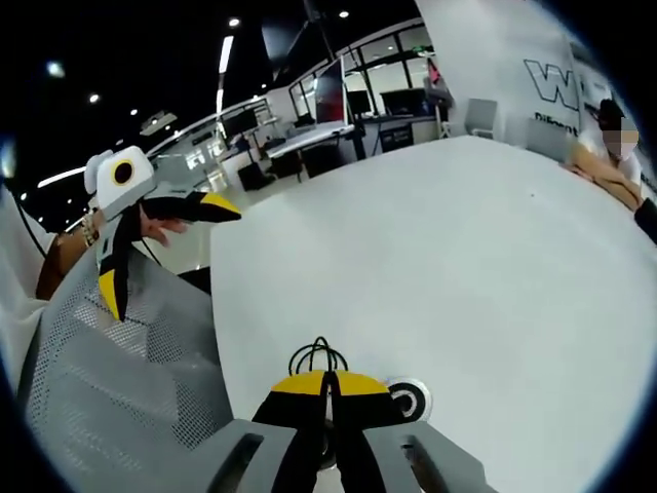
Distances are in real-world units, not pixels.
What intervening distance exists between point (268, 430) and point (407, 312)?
0.168 m

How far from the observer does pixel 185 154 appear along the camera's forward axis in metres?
3.905

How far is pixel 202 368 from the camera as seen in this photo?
0.192 metres

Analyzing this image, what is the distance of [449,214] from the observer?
298mm

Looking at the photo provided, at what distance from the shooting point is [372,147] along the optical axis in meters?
1.844

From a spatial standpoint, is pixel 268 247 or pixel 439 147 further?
pixel 439 147

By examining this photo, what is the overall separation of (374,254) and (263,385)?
0.195 metres

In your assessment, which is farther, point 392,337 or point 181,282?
point 181,282

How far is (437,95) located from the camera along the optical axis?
5.116 ft

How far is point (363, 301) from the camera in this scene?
215mm

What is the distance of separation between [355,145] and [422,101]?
2.076 m

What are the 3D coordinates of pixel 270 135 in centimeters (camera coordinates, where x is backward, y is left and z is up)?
(-401.2, 130.9, 274.6)

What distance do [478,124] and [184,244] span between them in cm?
374.7

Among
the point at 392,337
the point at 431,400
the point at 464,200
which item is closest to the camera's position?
the point at 431,400

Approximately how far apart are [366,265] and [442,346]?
130 millimetres

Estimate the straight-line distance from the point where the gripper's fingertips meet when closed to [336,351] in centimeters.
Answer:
5.5

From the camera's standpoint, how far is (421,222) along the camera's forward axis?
0.297 meters

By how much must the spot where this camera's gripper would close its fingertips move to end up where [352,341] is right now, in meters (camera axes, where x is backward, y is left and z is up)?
(-0.057, -0.015, -0.009)

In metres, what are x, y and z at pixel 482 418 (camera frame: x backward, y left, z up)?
(-0.096, -0.110, -0.114)

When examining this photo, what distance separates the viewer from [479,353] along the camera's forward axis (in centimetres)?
13.7

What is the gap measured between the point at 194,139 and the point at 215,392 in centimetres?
566.4

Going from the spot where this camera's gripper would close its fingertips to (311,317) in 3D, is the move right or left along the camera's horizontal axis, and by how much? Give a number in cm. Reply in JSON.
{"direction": "left", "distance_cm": 2.3}

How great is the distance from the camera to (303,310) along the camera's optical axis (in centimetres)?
22.3

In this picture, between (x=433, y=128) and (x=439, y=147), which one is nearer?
(x=439, y=147)

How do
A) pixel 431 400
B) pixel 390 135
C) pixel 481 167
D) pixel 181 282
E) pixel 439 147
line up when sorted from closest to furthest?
pixel 431 400 < pixel 181 282 < pixel 481 167 < pixel 439 147 < pixel 390 135

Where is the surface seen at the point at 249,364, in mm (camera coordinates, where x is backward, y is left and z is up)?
(-184, 78, -99)

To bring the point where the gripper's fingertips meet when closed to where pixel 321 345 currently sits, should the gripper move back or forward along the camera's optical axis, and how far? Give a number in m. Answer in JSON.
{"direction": "forward", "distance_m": 0.060}
